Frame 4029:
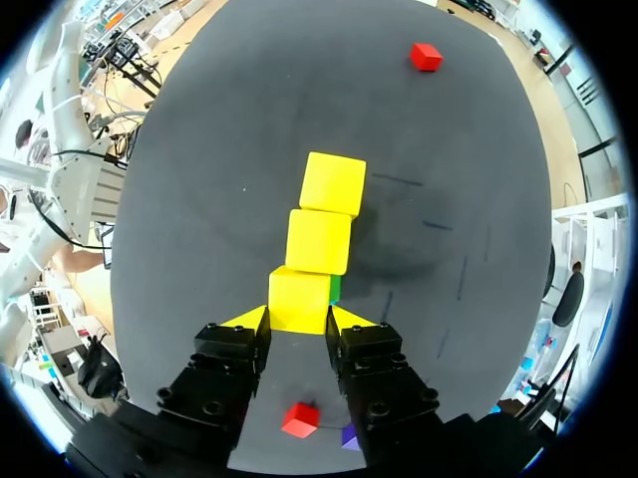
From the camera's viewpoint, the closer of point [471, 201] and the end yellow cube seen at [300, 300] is the end yellow cube seen at [300, 300].
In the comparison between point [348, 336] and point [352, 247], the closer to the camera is point [348, 336].
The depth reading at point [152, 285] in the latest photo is 21 centimeters.
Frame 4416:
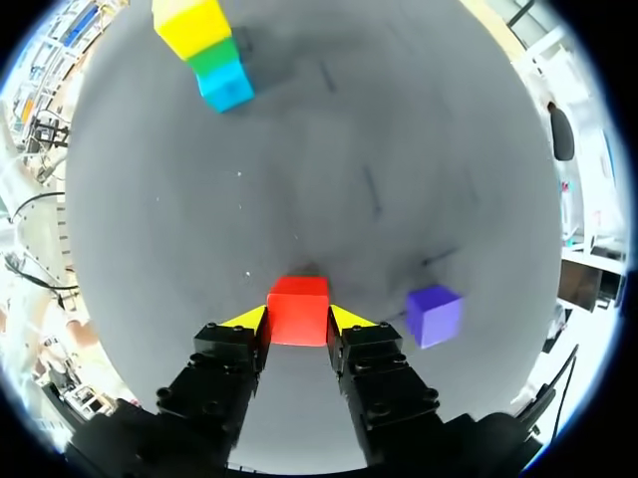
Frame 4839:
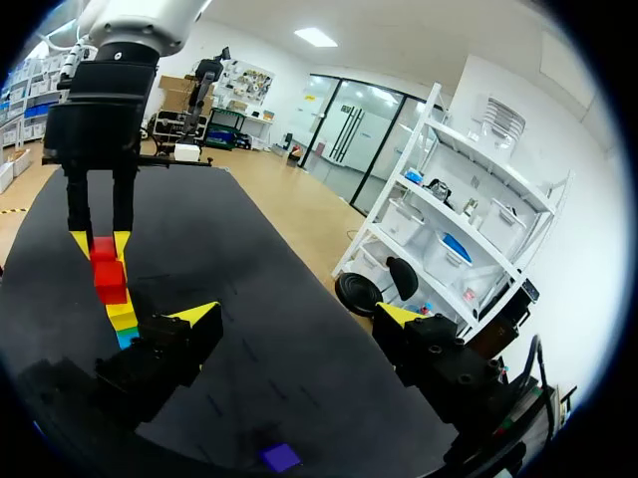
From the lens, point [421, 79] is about 227 centimeters away.
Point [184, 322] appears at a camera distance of 7 centimeters.
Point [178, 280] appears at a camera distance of 29 centimeters.
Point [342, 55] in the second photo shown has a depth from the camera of 12 centimeters.
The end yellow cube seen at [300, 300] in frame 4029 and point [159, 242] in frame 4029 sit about 21 centimeters from each other.
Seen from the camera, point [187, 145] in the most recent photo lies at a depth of 216 centimeters.
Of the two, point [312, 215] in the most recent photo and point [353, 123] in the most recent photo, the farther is point [353, 123] in the most recent photo.
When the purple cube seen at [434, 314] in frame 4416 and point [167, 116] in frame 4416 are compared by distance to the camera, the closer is the purple cube seen at [434, 314] in frame 4416.
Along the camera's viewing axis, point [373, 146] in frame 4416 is 13 centimeters out.
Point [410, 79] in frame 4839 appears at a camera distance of 246 centimeters.
